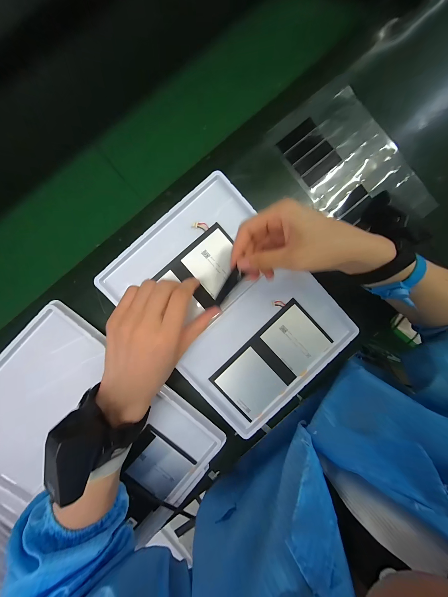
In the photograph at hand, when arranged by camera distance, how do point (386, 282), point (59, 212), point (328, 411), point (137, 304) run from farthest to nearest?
point (59, 212), point (328, 411), point (386, 282), point (137, 304)

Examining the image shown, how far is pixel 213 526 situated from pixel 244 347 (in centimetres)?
21.2

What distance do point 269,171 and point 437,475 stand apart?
0.39 m

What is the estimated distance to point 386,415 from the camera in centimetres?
22.1

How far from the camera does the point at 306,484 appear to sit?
194 mm

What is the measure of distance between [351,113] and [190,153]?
25.8cm

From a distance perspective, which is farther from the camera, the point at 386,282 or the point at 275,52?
the point at 275,52

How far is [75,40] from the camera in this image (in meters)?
0.33

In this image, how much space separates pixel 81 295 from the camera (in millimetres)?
316

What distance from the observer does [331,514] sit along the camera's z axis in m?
0.17

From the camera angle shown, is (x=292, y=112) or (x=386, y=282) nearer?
(x=386, y=282)

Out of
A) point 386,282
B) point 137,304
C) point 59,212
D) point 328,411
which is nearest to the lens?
point 137,304

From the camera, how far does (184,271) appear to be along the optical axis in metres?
0.30

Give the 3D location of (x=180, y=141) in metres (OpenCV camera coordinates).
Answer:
(-0.067, -0.244, 0.327)

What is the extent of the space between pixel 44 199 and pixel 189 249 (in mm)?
231

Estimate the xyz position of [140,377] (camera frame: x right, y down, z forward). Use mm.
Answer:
(-80, 76, 201)

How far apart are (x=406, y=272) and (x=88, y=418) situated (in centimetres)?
32.8

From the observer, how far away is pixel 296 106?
32.7 cm

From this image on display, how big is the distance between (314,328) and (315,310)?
27 mm

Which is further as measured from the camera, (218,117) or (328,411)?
(218,117)

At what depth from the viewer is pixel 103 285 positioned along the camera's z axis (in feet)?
0.97

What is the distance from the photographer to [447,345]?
249mm

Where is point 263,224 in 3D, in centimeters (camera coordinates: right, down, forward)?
(4.2, -8.0, 22.5)
